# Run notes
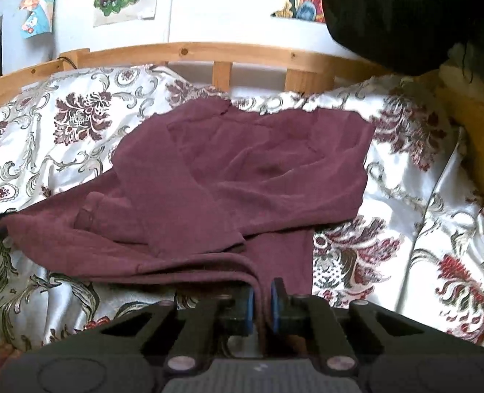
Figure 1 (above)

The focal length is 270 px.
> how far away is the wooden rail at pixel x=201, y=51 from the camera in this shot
63.8 centimeters
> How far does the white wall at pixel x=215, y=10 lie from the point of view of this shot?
62.9 centimeters
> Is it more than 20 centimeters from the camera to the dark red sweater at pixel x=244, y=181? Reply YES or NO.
YES
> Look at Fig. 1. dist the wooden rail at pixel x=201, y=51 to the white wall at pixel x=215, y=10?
14.4 centimeters
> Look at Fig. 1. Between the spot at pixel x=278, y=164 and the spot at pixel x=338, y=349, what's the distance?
32.9 centimeters
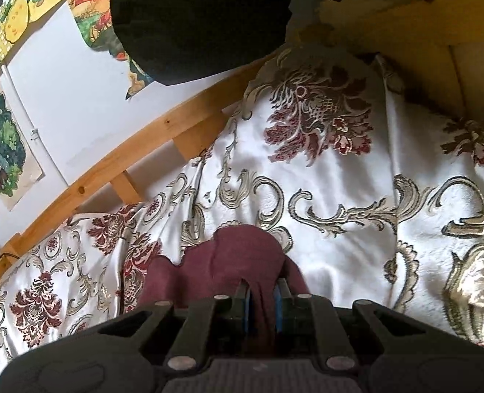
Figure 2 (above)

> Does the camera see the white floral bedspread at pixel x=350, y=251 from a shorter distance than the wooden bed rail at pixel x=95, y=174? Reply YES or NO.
YES
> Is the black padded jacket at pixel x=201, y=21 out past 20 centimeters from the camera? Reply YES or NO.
YES
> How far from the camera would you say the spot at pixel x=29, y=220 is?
69.1 centimeters
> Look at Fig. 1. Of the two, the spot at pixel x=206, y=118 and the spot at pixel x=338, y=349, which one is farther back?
the spot at pixel x=206, y=118
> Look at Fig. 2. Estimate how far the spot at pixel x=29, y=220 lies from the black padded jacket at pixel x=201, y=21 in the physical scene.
83.2 centimeters
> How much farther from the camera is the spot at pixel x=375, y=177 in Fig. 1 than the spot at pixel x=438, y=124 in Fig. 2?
13.9 centimeters
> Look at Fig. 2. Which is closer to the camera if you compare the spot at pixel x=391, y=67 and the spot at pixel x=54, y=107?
the spot at pixel x=391, y=67
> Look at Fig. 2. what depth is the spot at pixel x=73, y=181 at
65.6 centimeters
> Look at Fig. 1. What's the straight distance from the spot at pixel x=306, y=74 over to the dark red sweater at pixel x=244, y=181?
42.1 centimeters
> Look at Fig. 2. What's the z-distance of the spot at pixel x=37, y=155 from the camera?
61.9 centimeters
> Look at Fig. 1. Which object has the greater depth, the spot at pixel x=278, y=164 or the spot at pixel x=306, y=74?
the spot at pixel x=306, y=74
